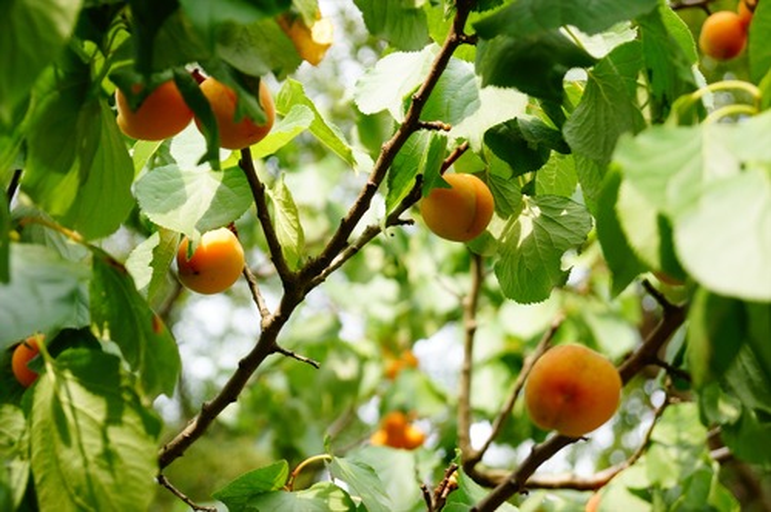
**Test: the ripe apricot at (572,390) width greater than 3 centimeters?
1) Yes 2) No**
1

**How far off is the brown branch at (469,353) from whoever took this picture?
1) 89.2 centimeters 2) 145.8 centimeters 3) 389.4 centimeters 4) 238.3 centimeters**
1

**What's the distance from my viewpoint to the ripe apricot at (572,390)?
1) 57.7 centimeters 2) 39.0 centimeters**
1

